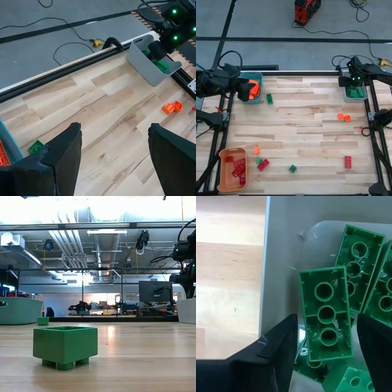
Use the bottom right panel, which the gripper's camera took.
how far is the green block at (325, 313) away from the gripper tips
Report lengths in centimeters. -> Around 1 cm, I'd say.
